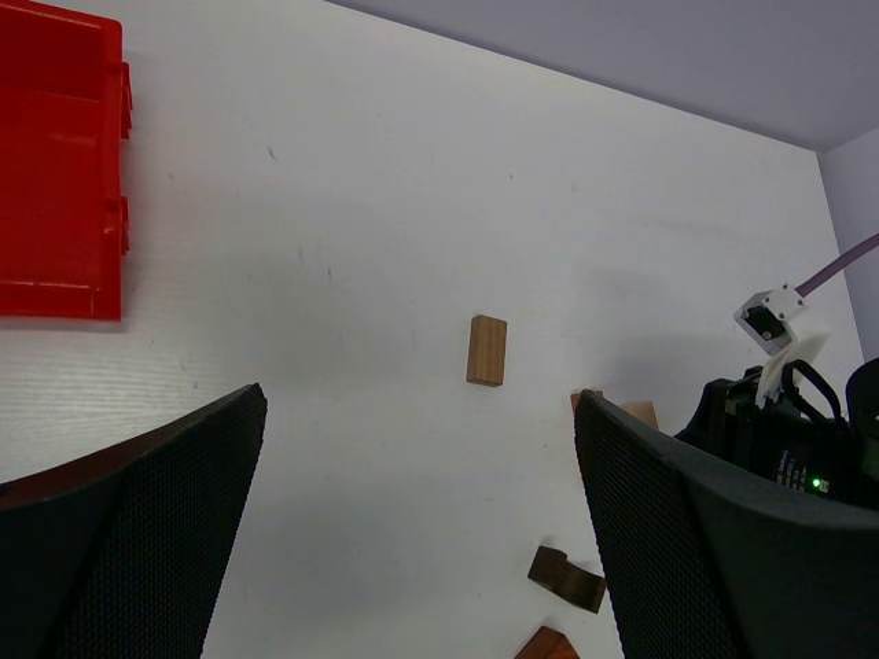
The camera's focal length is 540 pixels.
**Scanning this photo from top to bottom, which of the tan cuboid or the dark arch block at (567, 578) do you reach last?**
The dark arch block

**If the gripper closed right now aiming at the tan cuboid, on which side of the tan cuboid, from the camera's view, would the gripper close, right or left?**
Left

